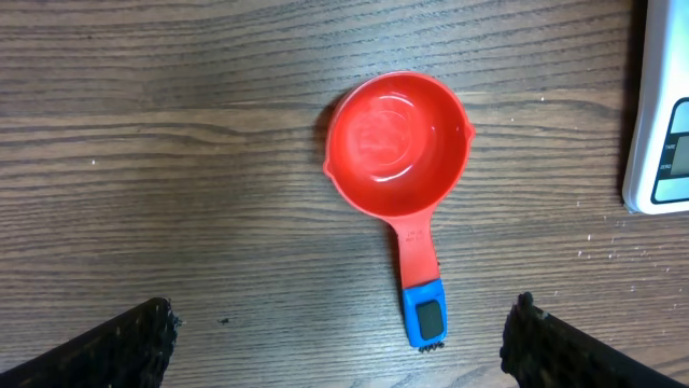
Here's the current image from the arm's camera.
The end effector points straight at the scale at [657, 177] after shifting 0.163 metres right and 0.001 metres up.
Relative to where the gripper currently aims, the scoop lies 0.028 metres right and 0.024 metres up.
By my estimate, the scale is 0.181 metres from the camera.
